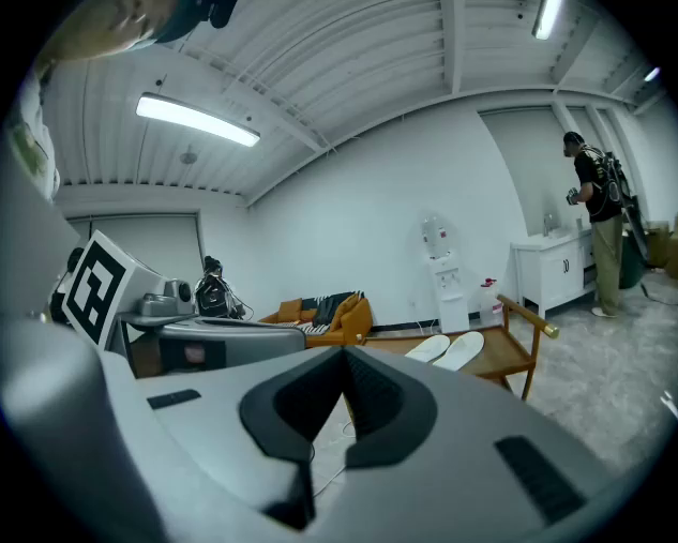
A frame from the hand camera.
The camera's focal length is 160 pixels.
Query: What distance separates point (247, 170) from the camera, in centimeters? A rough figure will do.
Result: 213 centimeters.
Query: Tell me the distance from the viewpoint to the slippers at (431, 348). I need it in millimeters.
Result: 540 millimeters.
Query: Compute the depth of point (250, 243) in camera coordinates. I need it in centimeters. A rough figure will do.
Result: 281 centimeters.
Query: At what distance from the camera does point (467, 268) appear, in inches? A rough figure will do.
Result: 59 inches.
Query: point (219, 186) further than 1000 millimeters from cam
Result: Yes.
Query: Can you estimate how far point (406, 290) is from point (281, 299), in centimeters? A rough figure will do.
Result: 217 centimeters.
